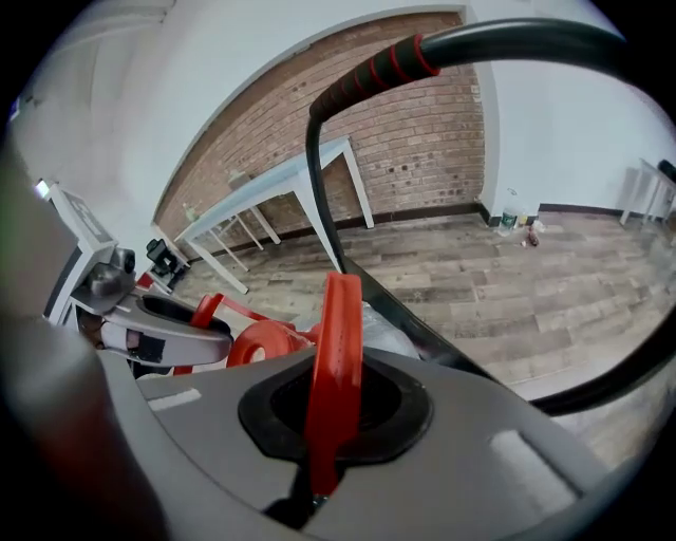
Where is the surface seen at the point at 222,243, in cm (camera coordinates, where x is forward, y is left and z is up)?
(134.8, 116.0, 22.3)

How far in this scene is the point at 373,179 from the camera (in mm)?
1078

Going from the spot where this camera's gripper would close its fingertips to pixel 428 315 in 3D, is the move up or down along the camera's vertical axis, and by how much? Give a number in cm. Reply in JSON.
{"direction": "down", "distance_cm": 18.5}

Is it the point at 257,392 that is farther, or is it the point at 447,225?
the point at 447,225

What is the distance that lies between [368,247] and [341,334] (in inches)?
44.49

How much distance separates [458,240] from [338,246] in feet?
3.144

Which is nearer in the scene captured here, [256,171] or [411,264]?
[411,264]

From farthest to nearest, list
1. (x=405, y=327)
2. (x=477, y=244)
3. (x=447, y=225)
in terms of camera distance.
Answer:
1. (x=447, y=225)
2. (x=477, y=244)
3. (x=405, y=327)

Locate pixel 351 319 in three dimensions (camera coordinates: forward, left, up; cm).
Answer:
(8.5, -0.6, -2.9)

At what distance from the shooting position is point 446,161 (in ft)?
2.748

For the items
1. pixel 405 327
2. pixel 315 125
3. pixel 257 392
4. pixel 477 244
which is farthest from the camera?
pixel 477 244

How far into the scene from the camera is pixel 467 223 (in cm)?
97.7

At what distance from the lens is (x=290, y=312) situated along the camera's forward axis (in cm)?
101.4

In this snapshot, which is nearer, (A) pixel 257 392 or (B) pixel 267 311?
(A) pixel 257 392

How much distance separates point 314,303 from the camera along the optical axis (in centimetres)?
99.9

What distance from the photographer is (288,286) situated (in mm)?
1196

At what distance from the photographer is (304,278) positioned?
1.196 meters

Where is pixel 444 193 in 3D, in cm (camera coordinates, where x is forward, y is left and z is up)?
(100.3, -76.9, 53.8)

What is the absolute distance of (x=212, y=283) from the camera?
1792 mm

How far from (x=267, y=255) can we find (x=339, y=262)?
1.494 meters

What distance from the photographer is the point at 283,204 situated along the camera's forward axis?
1429 millimetres

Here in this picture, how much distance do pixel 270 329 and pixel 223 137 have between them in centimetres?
176.7

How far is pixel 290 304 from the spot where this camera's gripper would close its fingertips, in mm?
1035

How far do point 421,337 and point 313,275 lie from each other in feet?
3.347

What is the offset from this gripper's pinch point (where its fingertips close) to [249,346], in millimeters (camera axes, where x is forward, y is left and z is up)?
(6, 67, -12)

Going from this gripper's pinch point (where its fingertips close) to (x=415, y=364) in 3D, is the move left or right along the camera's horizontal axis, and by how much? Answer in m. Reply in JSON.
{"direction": "right", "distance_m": 0.044}

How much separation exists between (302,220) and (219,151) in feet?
3.549
